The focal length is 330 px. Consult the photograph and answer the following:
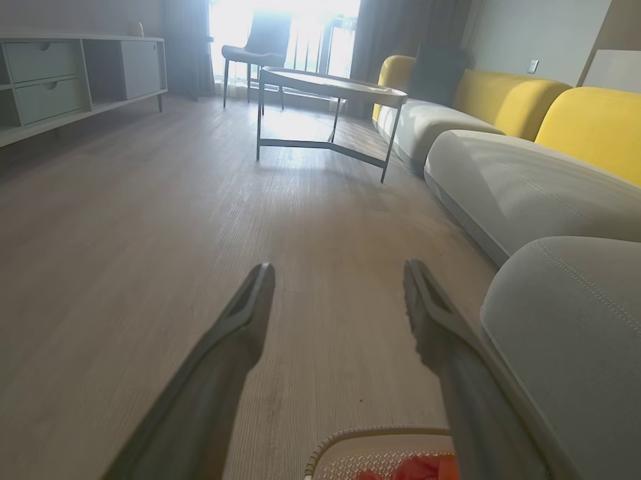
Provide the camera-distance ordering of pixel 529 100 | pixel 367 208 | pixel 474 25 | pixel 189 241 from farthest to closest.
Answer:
pixel 474 25, pixel 529 100, pixel 367 208, pixel 189 241

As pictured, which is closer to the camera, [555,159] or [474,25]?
[555,159]

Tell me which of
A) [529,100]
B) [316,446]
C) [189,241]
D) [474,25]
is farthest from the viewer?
[474,25]

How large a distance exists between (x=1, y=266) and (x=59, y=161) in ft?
2.613

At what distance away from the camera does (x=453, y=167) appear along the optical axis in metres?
1.394

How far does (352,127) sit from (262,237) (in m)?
1.928

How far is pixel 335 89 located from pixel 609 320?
1361 millimetres

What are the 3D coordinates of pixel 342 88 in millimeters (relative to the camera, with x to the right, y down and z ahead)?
(97, -695, 1466)

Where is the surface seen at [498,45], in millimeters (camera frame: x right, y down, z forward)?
(1492, -1650, 2560)

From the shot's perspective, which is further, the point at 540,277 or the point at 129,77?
the point at 129,77

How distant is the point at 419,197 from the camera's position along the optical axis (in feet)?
5.324

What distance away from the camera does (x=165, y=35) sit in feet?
9.440

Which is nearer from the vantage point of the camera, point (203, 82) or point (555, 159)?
point (555, 159)

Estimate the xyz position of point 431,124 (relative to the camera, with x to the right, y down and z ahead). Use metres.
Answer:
(0.621, -0.654, 1.774)

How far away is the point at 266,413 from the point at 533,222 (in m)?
0.842

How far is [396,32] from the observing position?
10.566 feet

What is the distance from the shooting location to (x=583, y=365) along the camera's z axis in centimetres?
45.9

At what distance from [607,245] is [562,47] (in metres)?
2.017

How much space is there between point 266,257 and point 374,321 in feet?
1.292

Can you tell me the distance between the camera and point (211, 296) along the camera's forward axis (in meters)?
0.866

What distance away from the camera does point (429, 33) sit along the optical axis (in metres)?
3.228

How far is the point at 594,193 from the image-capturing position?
0.856m

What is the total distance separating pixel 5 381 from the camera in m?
0.617
